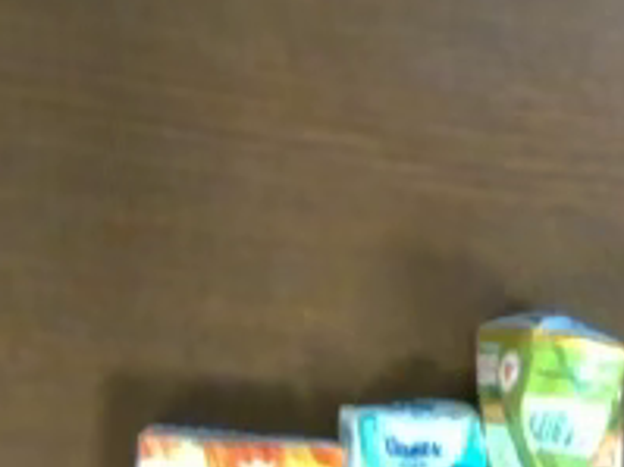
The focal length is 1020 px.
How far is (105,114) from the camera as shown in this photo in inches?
16.52

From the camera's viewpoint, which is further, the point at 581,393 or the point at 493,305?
the point at 493,305

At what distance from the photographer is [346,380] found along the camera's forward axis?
0.41m

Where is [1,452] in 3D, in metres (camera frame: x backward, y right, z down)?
(-0.392, -0.118, 0.083)

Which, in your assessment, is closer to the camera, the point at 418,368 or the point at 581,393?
the point at 581,393

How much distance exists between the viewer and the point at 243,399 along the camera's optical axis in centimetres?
40.5

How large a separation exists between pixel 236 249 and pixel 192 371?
2.04 inches

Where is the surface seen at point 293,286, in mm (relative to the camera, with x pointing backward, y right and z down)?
(-415, -8, 21)

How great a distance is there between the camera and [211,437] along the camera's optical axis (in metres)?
0.38

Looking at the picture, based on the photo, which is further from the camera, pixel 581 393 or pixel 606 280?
pixel 606 280

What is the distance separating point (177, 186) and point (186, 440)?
0.10 metres

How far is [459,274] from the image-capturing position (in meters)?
0.42

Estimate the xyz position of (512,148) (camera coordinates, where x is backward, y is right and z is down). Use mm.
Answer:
(-435, 86, -37)

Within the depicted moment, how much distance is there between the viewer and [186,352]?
40.6cm

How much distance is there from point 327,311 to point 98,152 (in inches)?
4.49

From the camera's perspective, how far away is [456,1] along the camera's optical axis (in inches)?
17.50

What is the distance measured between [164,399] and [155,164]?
95 millimetres

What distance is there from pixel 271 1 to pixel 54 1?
0.09 meters

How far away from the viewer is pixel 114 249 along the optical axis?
0.41 m

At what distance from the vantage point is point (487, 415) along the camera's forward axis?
0.38m

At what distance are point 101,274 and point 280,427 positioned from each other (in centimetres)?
9.3
